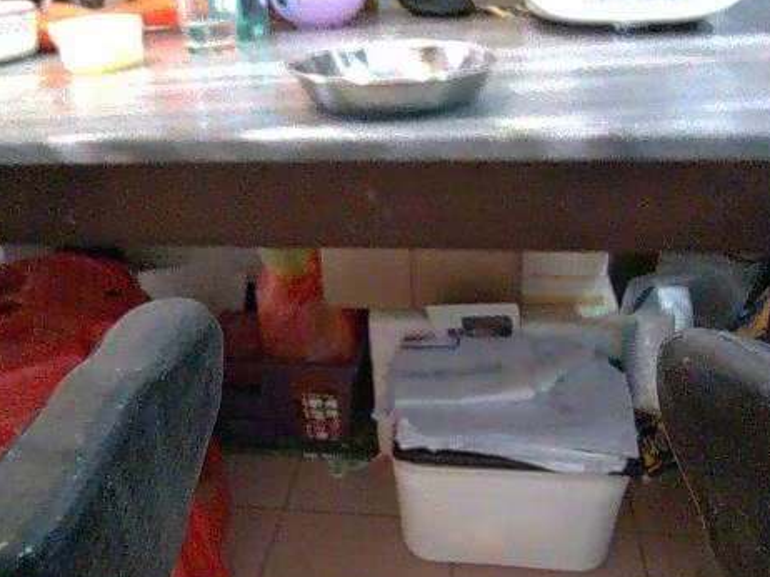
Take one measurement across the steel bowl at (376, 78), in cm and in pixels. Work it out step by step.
Physical span ≈ 13.3 cm
Endpoints: (299, 78), (485, 78)
Span in pixels = 485 − 299 = 186 px
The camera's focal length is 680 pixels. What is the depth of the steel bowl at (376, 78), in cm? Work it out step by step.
Distance from the camera = focal length × physical span ÷ span in pixels = 680 × 13.3 ÷ 186 = 48.6 cm
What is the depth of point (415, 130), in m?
0.453
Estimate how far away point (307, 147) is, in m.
0.453
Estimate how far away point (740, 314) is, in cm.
95.5
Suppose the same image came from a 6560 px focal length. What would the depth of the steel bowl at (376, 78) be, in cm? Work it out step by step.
Distance from the camera = focal length × physical span ÷ span in pixels = 6560 × 13.3 ÷ 186 = 469.1 cm
